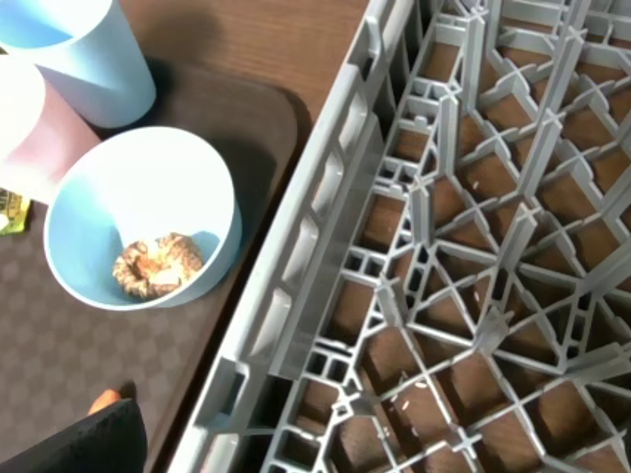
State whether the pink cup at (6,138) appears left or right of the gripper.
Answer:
Left
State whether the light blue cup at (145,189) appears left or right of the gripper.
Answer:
Left
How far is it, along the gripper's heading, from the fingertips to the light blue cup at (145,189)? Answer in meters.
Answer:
0.245 meters
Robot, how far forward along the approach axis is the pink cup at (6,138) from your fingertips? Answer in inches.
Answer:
8.2 inches
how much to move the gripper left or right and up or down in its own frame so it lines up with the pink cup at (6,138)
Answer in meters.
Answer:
0.223 meters to the left, then 0.023 meters up
